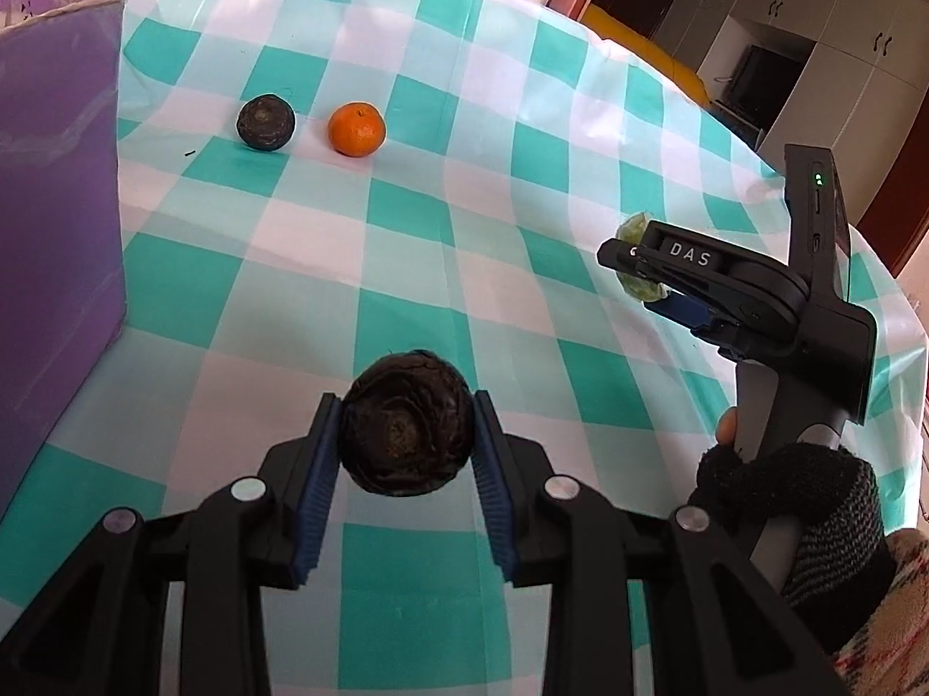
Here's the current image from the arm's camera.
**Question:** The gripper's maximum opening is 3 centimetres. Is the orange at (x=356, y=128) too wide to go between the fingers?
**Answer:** Yes

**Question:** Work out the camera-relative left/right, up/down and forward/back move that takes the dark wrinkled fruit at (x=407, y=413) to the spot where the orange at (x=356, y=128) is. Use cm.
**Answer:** Left by 4 centimetres, up by 15 centimetres, forward by 18 centimetres

